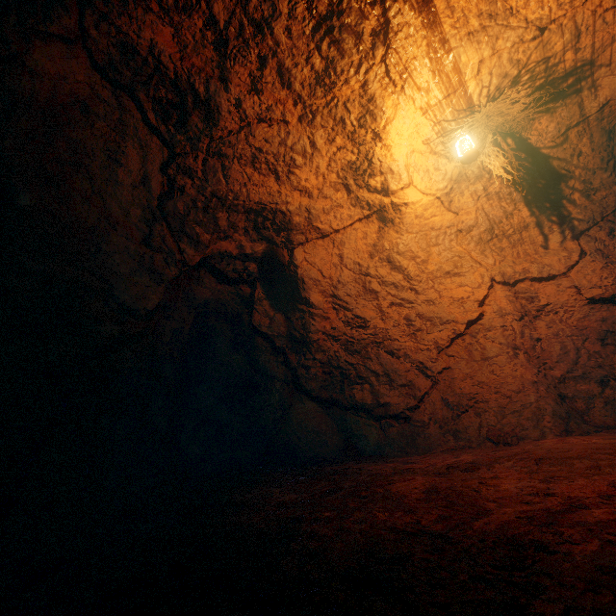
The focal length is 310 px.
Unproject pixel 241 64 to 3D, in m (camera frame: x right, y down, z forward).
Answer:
(-0.78, -2.82, 3.58)

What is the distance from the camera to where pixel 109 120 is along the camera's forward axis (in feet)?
11.4

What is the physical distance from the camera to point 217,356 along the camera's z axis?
6.16 meters

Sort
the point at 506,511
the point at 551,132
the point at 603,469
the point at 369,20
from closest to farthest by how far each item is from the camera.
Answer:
the point at 506,511, the point at 603,469, the point at 369,20, the point at 551,132

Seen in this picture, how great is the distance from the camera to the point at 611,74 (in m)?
4.60

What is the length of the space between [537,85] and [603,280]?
322 cm

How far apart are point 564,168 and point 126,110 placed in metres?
6.92

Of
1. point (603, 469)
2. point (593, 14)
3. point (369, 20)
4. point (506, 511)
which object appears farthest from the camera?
point (593, 14)

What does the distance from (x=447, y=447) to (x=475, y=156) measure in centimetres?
498

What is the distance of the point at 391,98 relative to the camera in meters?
4.21

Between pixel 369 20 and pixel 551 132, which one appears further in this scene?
pixel 551 132

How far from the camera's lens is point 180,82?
3.56 meters

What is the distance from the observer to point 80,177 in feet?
11.6

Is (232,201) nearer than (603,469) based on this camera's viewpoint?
No

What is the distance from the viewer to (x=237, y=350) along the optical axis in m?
6.21

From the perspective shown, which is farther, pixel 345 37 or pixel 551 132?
pixel 551 132

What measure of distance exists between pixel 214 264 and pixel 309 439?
348cm

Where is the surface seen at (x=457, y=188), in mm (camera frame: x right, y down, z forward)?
(2815, -2254, 5793)

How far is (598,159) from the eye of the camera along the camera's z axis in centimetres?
537

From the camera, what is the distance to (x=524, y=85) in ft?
15.5

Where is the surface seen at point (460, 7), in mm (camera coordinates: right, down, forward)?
(1845, -3637, 3725)

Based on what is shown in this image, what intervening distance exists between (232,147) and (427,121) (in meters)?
3.14

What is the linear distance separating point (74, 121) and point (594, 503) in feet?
17.7
